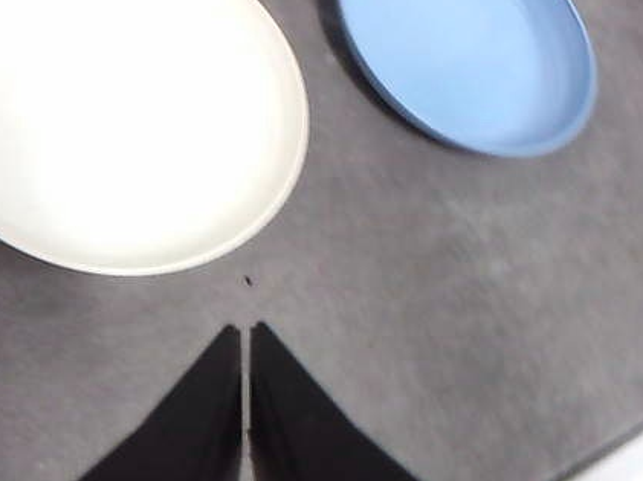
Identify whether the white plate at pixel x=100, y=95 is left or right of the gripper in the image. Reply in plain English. Relative to the gripper, the white plate at pixel x=100, y=95 is on the left.
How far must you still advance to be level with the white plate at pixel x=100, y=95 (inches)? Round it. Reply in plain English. Projected onto the approach axis, the distance from the fingertips to the white plate at pixel x=100, y=95 comes to 10 inches.
